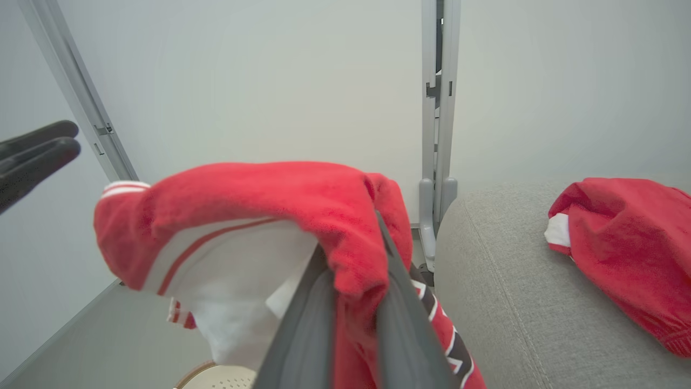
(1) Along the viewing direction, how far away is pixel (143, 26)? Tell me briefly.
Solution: Its depth is about 67.1 cm.
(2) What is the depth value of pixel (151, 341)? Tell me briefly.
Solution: Approximately 68.5 cm.
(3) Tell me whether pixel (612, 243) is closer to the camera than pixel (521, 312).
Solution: yes
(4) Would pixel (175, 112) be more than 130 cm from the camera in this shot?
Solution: no
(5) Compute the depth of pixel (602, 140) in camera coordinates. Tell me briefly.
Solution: Pixel (602, 140) sits about 66.3 cm away.
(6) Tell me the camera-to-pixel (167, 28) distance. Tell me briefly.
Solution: I'd say 66.8 cm.
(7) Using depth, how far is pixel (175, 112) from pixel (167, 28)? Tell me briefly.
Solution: It's about 22.2 cm.
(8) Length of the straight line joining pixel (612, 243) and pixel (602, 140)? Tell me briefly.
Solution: approx 64.5 cm
